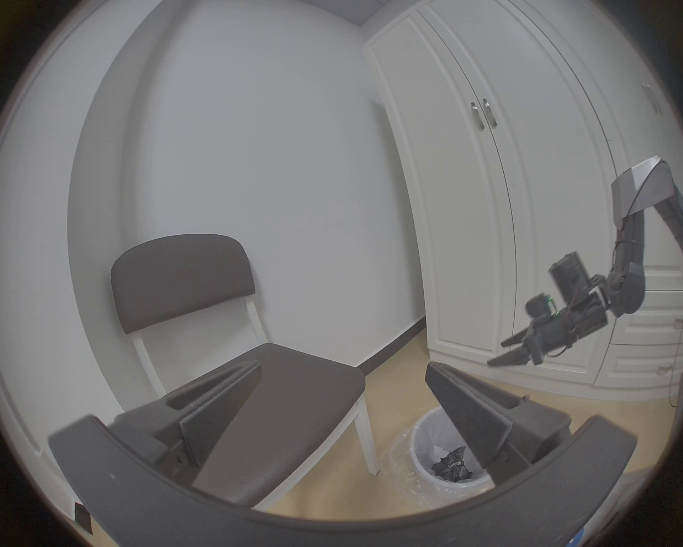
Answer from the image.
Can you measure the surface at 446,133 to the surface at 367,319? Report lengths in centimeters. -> 88.6 cm
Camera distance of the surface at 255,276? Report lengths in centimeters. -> 58.9 cm
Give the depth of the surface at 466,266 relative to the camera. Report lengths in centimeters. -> 62.9 cm
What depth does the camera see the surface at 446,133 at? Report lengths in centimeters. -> 52.6 cm
